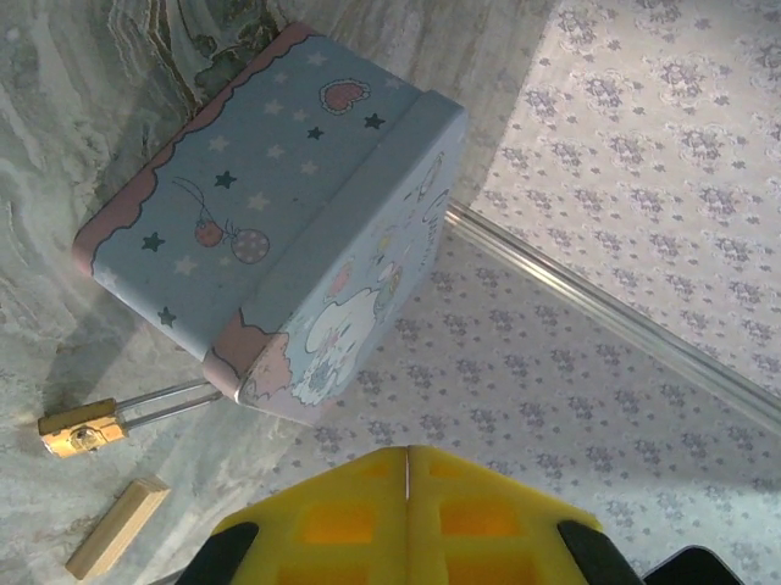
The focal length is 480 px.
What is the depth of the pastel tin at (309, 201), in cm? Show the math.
True size ≈ 11.6 cm
Endpoints: (181, 345), (412, 87)
Apparent size = √((412 − 181)² + (345 − 87)²) = 346 px
Depth = focal length × true size ÷ apparent size = 480 × 11.6 ÷ 346 = 16.1 cm
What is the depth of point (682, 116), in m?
0.548
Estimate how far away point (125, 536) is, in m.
0.294
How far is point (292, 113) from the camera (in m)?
0.165
